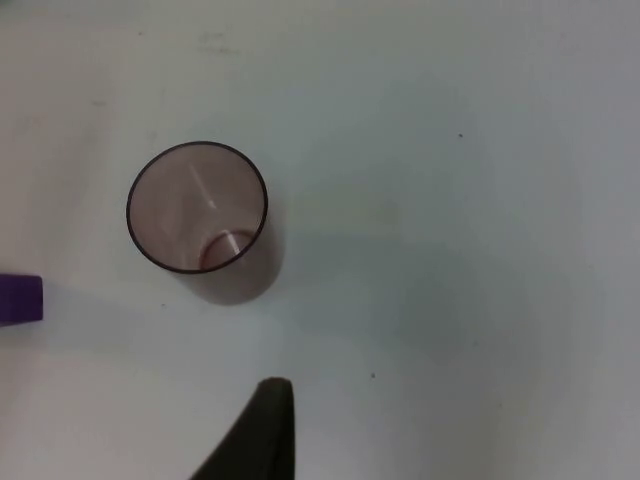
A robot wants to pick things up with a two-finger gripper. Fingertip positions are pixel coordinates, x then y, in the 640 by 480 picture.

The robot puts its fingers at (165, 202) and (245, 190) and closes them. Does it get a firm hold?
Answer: No

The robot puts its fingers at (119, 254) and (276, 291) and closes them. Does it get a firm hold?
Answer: Yes

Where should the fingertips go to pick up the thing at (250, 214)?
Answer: [[135, 271], [283, 185]]

